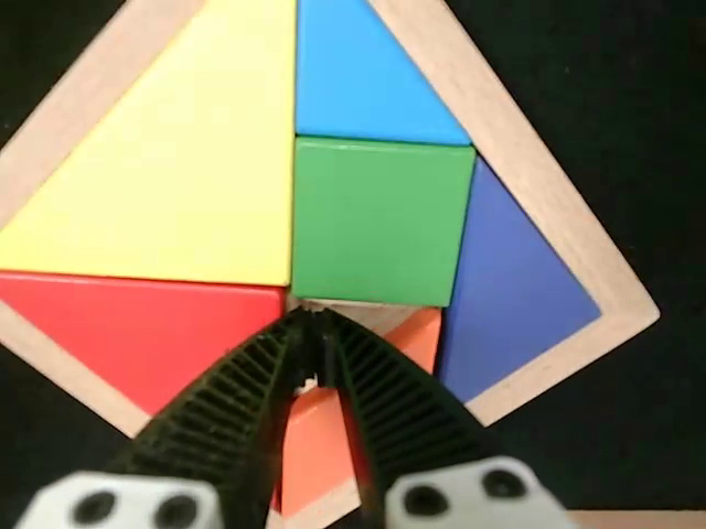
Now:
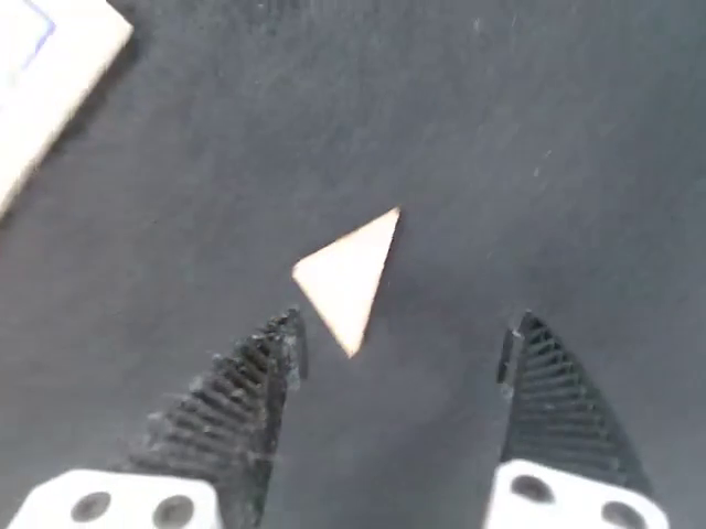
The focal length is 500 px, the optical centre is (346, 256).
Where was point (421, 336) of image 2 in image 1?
out of view
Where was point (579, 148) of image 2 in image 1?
out of view
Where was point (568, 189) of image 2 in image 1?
out of view
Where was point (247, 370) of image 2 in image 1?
on the gripper
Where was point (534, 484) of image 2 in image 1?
on the gripper
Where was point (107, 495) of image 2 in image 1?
on the gripper
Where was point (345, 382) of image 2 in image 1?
out of view
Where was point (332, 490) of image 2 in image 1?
out of view
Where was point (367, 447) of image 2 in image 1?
out of view
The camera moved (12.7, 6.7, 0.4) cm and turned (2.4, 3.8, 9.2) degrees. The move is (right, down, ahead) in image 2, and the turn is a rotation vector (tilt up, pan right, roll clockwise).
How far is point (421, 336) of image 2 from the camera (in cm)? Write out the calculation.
Match in image 1: out of view, so can't triangulate
Depth by eye: about 17.1 cm
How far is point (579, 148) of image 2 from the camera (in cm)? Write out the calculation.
Match in image 1: out of view, so can't triangulate
Depth by eye: about 15.7 cm
